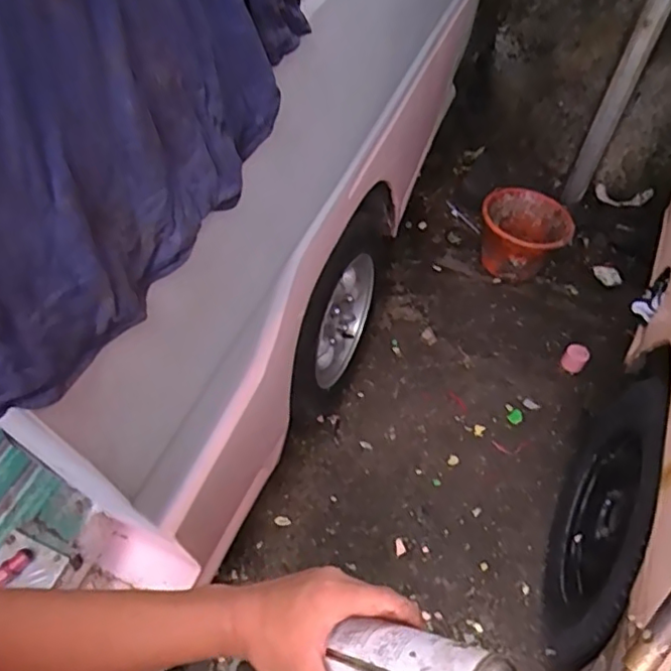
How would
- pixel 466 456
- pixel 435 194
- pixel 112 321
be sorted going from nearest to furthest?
pixel 112 321, pixel 466 456, pixel 435 194

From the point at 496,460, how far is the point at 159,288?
111.0 centimetres

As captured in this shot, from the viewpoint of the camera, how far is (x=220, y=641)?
1.400 feet

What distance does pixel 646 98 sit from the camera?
1.740 metres

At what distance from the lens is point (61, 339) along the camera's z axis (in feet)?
1.666

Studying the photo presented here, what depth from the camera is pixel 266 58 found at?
646mm

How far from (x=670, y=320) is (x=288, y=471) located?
0.895 m

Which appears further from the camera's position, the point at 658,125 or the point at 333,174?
the point at 658,125

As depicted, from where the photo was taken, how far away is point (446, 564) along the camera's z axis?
1329 millimetres

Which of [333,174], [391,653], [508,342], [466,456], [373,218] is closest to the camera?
[391,653]

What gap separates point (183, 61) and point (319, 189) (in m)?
0.401

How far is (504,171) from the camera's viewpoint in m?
2.062

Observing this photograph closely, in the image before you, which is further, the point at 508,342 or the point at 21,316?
the point at 508,342

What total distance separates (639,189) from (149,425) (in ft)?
5.990

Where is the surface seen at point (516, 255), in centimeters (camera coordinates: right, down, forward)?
(52.7, -23.4, 174.1)

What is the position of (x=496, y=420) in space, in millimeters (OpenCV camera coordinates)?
(418, 222, 1554)

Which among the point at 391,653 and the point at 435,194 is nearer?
the point at 391,653

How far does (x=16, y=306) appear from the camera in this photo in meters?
0.453

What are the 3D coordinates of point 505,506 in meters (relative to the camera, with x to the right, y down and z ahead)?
(0.402, 0.405, 1.415)

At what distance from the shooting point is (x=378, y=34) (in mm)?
948

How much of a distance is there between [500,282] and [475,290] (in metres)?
0.086

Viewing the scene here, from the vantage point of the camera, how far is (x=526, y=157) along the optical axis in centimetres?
199.1

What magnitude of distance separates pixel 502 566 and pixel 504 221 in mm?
1053
